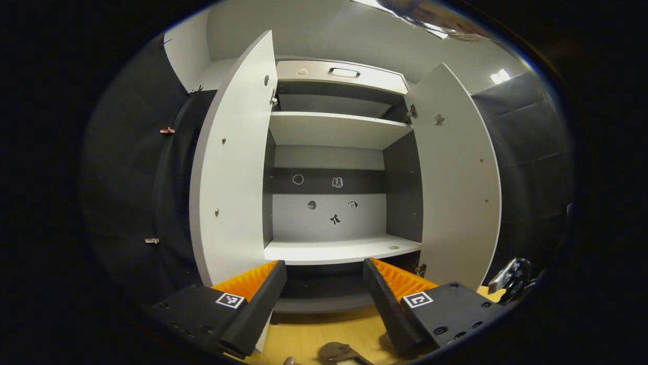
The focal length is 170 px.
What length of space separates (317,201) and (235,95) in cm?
55.8

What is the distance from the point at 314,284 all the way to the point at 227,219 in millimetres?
499

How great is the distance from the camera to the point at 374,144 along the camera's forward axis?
692 mm

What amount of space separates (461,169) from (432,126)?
0.178 metres

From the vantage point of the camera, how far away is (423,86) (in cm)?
38.6

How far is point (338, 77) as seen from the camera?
49.0 centimetres

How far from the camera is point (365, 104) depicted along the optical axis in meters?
0.625

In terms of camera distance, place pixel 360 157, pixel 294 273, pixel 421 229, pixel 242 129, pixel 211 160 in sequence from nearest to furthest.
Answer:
pixel 211 160 → pixel 242 129 → pixel 421 229 → pixel 294 273 → pixel 360 157

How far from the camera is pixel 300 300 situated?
394mm

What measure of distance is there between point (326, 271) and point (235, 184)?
596mm

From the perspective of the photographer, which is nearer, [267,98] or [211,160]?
[211,160]

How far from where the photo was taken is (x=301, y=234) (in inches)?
25.95

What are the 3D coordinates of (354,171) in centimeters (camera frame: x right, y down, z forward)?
(13.2, -5.5, 71.6)

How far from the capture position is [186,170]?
28.10 inches

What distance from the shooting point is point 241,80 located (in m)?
0.193

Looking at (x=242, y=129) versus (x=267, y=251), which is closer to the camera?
(x=242, y=129)

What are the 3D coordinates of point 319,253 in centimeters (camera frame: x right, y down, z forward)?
(-1.2, 23.5, 44.5)

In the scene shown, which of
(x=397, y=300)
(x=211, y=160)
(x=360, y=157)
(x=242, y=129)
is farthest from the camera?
(x=360, y=157)

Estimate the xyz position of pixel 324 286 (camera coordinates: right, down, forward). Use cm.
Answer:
(0.2, 42.9, 49.3)

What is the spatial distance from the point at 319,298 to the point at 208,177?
1.679ft

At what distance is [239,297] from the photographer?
0.068 m

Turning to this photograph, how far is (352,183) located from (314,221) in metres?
0.241
